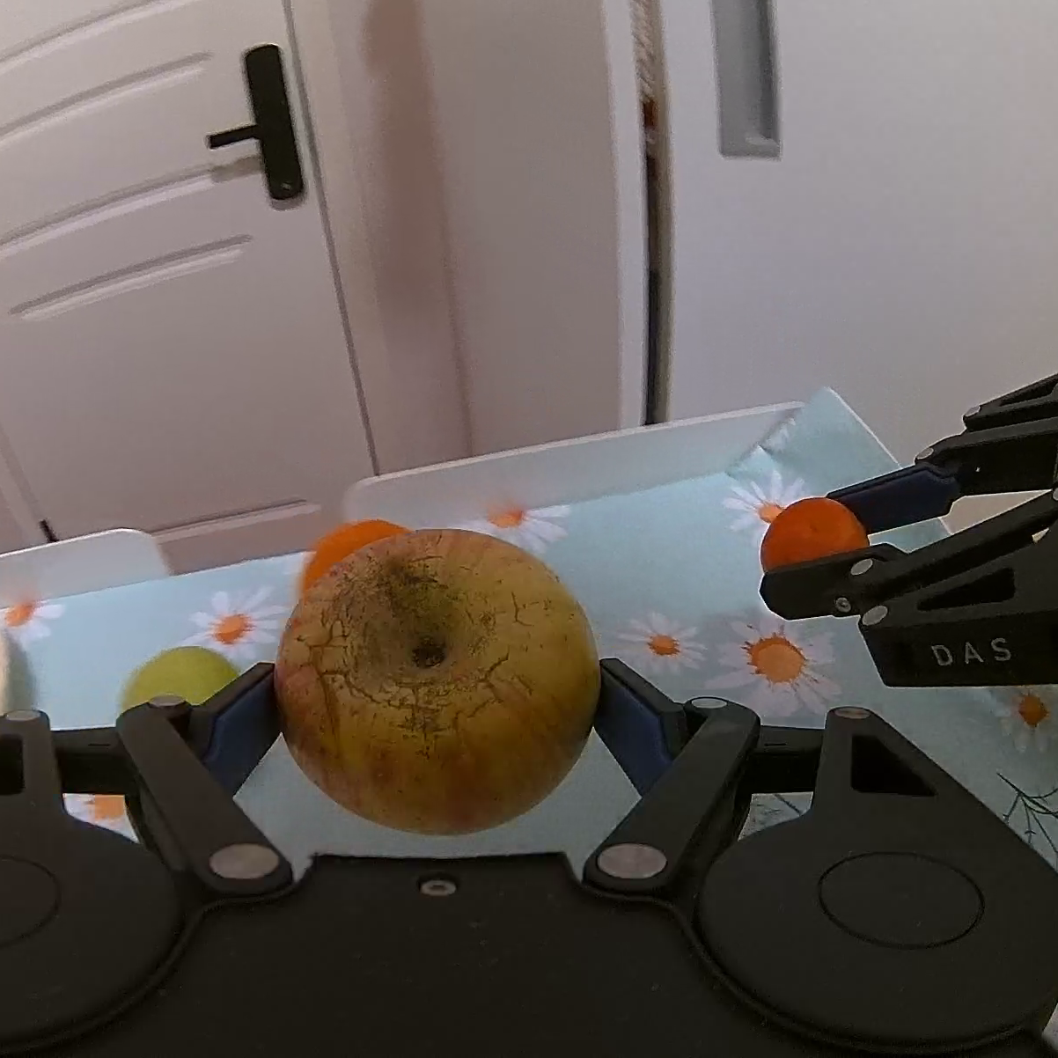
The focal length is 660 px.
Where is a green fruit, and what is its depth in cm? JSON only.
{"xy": [180, 676], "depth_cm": 22.4}
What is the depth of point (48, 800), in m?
0.07
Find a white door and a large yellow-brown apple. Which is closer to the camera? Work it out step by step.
White door: pixel (113, 223), depth ≈ 96.3 cm
Large yellow-brown apple: pixel (439, 680), depth ≈ 11.9 cm
Comparison: 11.9 < 96.3
Closer to the camera: large yellow-brown apple
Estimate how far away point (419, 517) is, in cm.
34.3
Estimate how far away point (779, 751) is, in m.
0.09
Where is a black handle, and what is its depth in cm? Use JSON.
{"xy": [272, 126], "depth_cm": 90.5}
